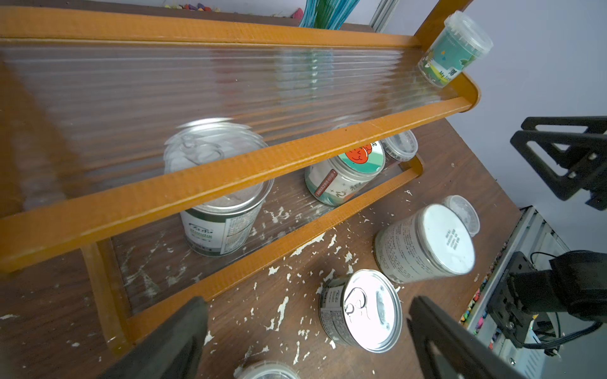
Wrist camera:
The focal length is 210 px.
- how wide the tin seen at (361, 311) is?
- 9.2 cm.
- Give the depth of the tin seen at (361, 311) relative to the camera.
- 22.4 cm.
